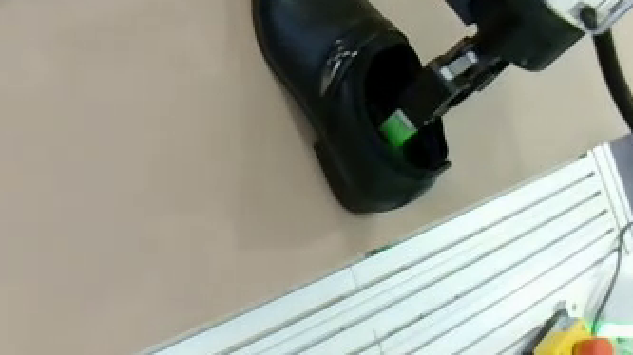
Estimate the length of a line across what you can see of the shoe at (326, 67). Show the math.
Real size ≈ 10.0 cm
Endpoints: (287, 88), (399, 31)
Apparent size = √((399 − 287)² + (88 − 31)²) = 126 px
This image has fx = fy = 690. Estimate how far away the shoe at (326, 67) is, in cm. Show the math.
Distance = focal length × real size ÷ apparent size = 690 × 10.0 ÷ 126 = 54.8 cm
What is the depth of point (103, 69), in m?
0.50
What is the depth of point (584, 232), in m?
0.93
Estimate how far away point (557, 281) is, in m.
0.89
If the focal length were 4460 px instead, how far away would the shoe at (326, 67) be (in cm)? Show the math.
Distance = focal length × real size ÷ apparent size = 4460 × 10.0 ÷ 126 = 354.0 cm
